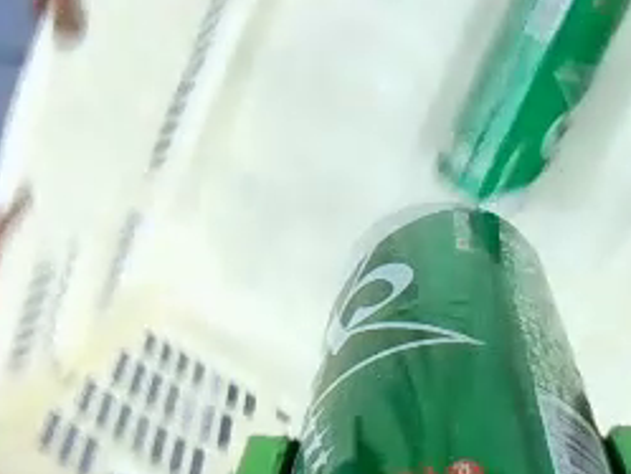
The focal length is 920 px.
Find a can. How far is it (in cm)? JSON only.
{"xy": [568, 3], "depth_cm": 39.2}
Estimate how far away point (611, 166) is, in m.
0.464
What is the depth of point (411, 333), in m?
0.145
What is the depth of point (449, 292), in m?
0.159
